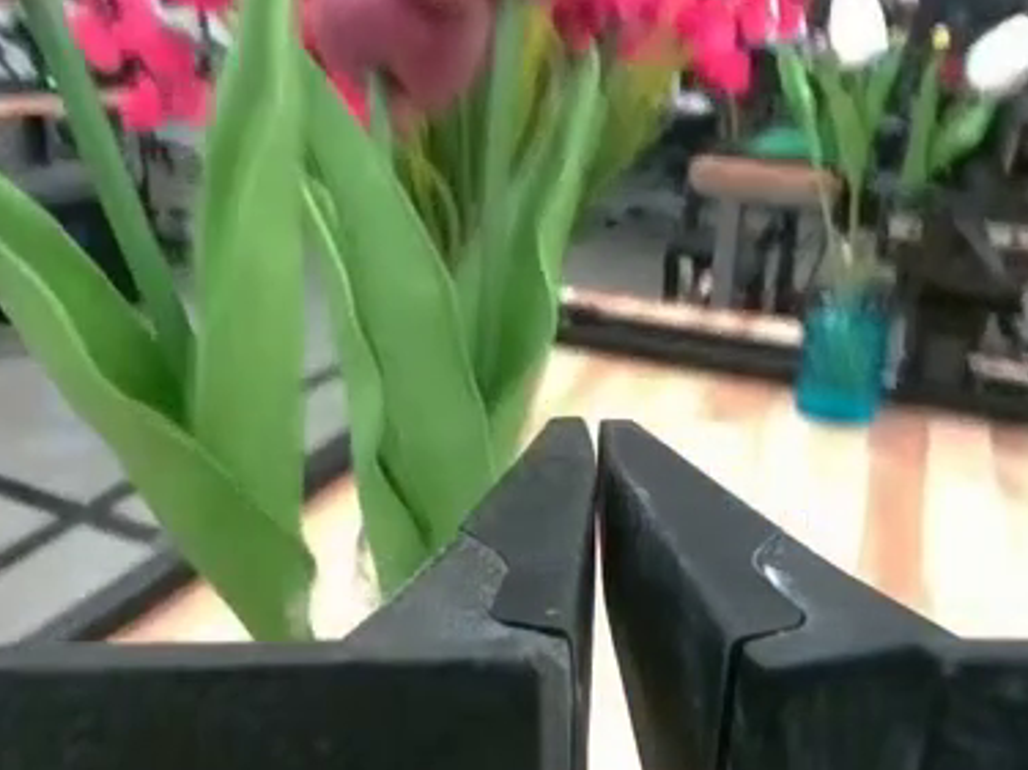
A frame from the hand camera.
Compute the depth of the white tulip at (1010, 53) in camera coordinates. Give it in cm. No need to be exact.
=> Looks like 57 cm.
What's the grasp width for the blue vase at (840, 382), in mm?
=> Close to 63 mm.
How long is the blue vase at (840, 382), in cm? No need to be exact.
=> Roughly 10 cm at its longest.
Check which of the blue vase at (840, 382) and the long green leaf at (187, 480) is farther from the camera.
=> The blue vase, I'd say.
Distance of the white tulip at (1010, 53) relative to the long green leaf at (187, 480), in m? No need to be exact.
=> It comes to 0.61 m.
